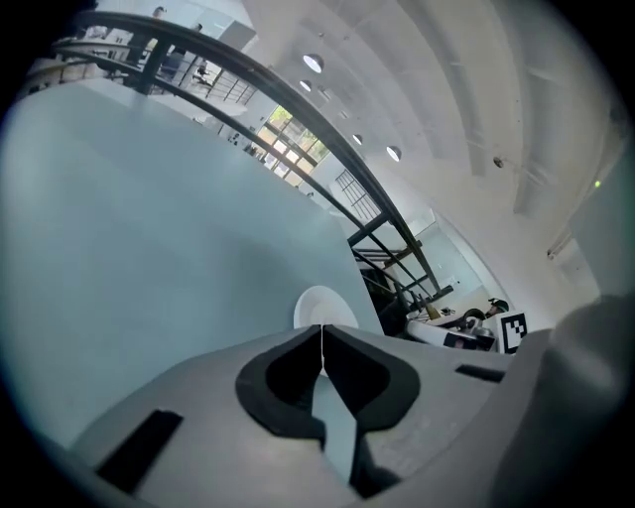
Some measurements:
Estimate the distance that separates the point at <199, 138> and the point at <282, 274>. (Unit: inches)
around 17.0 inches

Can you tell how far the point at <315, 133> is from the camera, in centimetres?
around 51.7 centimetres

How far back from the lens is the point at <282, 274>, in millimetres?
around 265 millimetres

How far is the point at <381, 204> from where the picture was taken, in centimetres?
around 82.4 centimetres

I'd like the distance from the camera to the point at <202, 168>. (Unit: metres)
around 0.246 metres

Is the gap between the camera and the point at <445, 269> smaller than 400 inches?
yes

